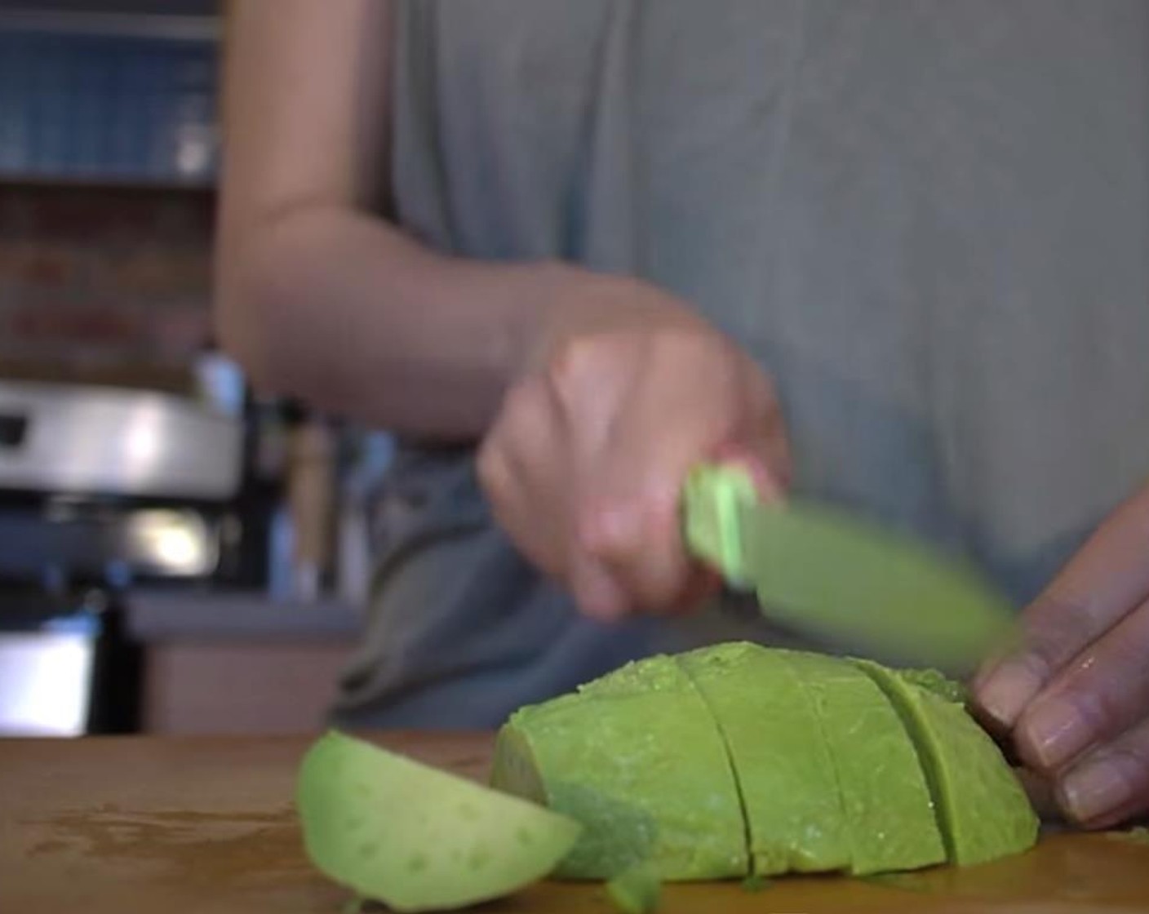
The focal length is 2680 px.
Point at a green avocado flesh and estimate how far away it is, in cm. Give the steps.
Location: (763, 770)
Edges: (496, 756), (1016, 779)
Apparent span = sqrt((1016 - 496)^2 + (779 - 756)^2) = 521 px
Real span: about 11.6 cm
Depth = focal length * real span / apparent span = 2680 * 11.6 / 521 = 59.7 cm
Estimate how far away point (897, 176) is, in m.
0.81
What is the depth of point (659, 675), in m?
0.62
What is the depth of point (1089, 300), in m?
0.81
